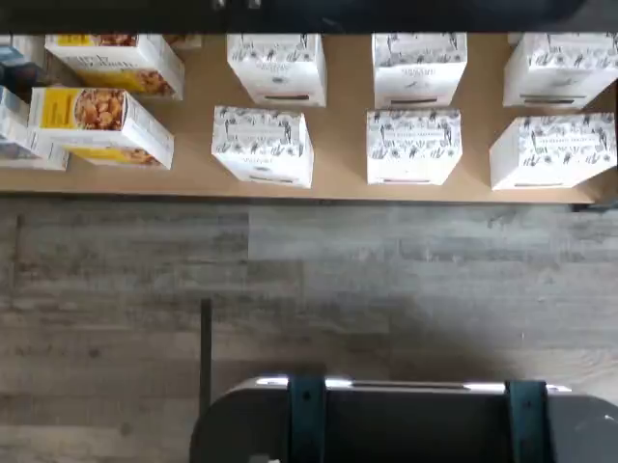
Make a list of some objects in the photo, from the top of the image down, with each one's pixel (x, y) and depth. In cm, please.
white tea box: [514, 39], 91.3 cm
yellow white food box: [183, 41], 98.8 cm
yellow white food box: [143, 64], 85.1 cm
white tea box: [277, 69], 82.8 cm
white tea box: [410, 69], 79.8 cm
white tea box: [567, 70], 77.4 cm
yellow white food box: [104, 126], 78.2 cm
white tea box: [254, 145], 77.9 cm
white tea box: [418, 147], 75.6 cm
white tea box: [19, 147], 86.1 cm
white tea box: [547, 151], 73.7 cm

